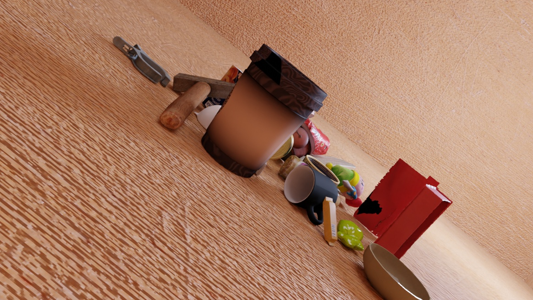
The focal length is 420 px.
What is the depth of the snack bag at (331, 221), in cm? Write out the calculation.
Edges: (328, 197), (330, 245)
Actual size parallel to the image plane ≈ 9.9 cm
Size in pixels = √((330 - 328)² + (245 - 197)²) = 48 px
Distance = focal length · actual size / size in pixels = 420 · 9.9 / 48 = 86.6 cm
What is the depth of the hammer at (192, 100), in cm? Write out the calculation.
Edges: (164, 127), (234, 83)
Actual size parallel to the image plane ≈ 17.5 cm
Size in pixels = √((234 - 164)² + (127 - 83)²) = 83 px
Distance = focal length · actual size / size in pixels = 420 · 17.5 / 83 = 88.6 cm
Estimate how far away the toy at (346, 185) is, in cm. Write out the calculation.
Edges: (337, 164), (358, 207)
Actual size parallel to the image plane ≈ 13.5 cm
Size in pixels = √((358 - 337)² + (207 - 164)²) = 48 px
Distance = focal length · actual size / size in pixels = 420 · 13.5 / 48 = 118.1 cm
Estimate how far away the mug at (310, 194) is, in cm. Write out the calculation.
Edges: (289, 173), (335, 202)
Actual size parallel to the image plane ≈ 11.7 cm
Size in pixels = √((335 - 289)² + (202 - 173)²) = 54 px
Distance = focal length · actual size / size in pixels = 420 · 11.7 / 54 = 91.0 cm
